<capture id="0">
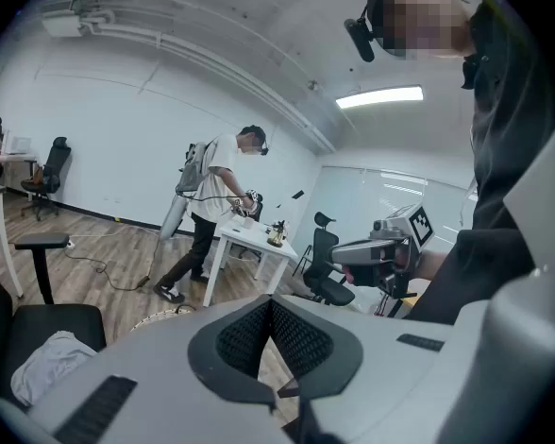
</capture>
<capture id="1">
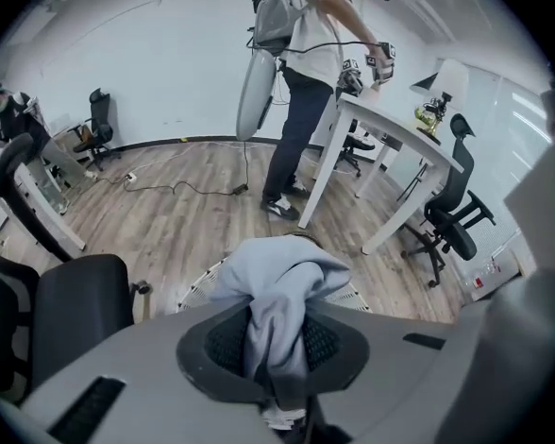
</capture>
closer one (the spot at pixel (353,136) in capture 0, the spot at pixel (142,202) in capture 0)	spot at pixel (142,202) in capture 0
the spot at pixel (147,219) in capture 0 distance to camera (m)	1.82
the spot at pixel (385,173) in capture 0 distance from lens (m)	2.09
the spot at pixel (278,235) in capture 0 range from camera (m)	1.10
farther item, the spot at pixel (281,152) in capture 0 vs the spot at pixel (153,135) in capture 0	spot at pixel (281,152) in capture 0
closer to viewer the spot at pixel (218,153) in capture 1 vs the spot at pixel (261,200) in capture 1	spot at pixel (261,200) in capture 1
